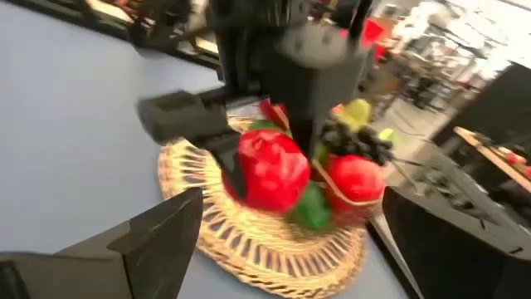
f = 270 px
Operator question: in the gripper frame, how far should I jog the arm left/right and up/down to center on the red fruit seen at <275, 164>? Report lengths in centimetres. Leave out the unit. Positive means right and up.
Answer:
[-0.3, -3.0]
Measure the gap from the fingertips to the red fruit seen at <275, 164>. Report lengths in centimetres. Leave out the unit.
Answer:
10.4
